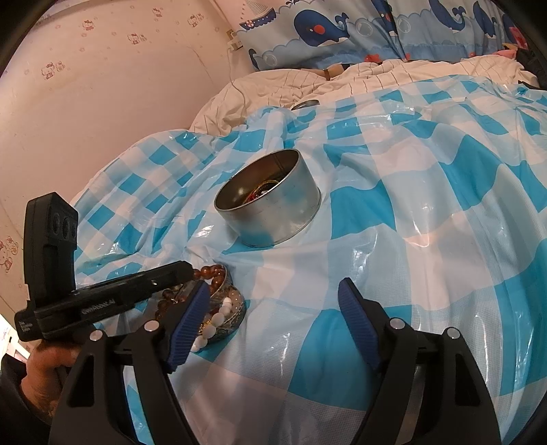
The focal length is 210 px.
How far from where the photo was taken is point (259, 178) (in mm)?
248

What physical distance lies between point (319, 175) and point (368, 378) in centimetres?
21.0

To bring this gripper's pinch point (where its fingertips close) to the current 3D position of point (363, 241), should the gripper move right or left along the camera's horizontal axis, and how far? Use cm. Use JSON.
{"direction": "right", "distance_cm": 5.6}

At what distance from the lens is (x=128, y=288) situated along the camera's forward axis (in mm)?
122

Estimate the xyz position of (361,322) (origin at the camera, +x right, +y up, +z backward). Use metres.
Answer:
(0.037, -0.039, -0.078)

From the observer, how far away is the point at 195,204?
31.0cm

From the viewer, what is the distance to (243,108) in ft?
2.521

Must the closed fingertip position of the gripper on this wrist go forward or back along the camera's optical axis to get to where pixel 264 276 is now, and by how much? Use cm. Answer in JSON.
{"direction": "forward", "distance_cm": 2.7}

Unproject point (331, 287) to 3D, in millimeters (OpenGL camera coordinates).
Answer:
(34, -35, -121)

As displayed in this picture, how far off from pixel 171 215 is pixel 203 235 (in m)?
0.137

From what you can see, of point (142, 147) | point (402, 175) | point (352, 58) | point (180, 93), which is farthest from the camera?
point (180, 93)

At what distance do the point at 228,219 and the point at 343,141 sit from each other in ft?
0.661

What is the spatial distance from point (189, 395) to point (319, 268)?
4.79 inches

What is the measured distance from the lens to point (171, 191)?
447 mm

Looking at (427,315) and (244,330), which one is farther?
(244,330)

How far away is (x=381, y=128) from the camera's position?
0.257 m

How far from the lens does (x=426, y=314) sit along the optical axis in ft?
0.249

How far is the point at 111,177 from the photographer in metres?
0.376

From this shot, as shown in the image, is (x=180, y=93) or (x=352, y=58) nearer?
(x=352, y=58)

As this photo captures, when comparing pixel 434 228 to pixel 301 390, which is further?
pixel 434 228

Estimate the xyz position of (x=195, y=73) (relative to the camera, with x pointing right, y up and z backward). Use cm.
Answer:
(-47.0, 93.2, -93.1)

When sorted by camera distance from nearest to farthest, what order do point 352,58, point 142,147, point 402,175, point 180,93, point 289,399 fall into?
point 289,399
point 402,175
point 142,147
point 352,58
point 180,93

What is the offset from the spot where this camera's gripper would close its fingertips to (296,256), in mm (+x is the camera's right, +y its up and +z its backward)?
(15, 17, -27)

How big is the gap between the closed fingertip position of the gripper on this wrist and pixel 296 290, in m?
0.014

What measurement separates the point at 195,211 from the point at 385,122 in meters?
0.324

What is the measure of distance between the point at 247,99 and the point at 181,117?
0.362 metres

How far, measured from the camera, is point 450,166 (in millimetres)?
116
